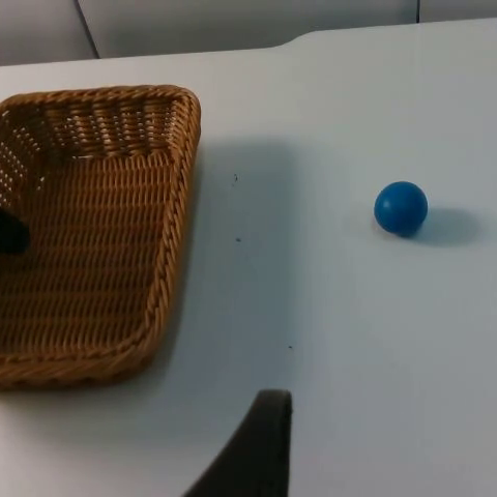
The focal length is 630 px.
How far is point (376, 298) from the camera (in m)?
0.47
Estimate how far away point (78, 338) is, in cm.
46.2
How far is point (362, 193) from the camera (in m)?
0.54
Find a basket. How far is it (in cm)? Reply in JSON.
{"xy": [78, 229], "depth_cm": 53.1}
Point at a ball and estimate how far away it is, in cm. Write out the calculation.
Position in the image: (402, 207)
Edges: (389, 232), (413, 183)
Size in the image = √((413 - 389)² + (232 - 183)²) = 55 px
True size ≈ 4.3 cm
Depth = focal length × true size / size in the image = 630 × 4.3 / 55 = 49.3 cm
